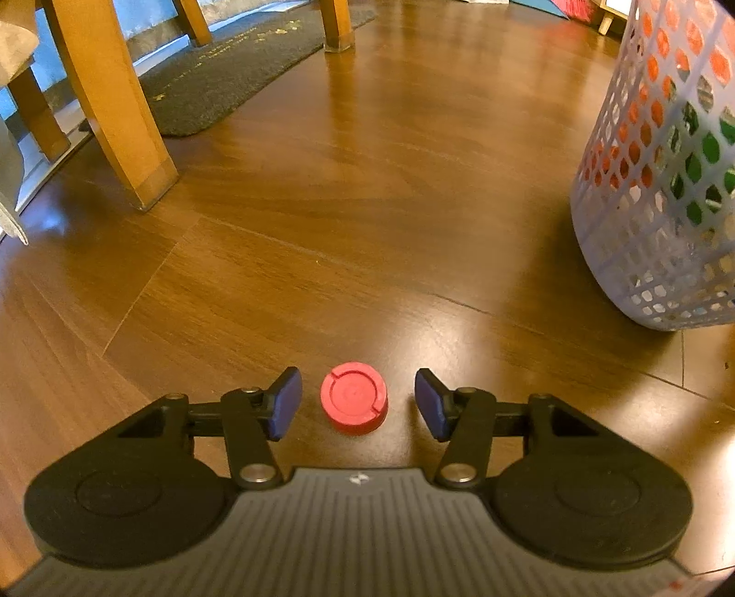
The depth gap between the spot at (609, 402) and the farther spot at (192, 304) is 5.2 centimeters.
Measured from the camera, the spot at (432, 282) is 21.6 centimeters away.
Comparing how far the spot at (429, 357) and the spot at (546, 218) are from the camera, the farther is the spot at (546, 218).
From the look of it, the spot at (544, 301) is 20.5 centimeters from the camera.
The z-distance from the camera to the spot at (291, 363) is 19.3 centimeters.
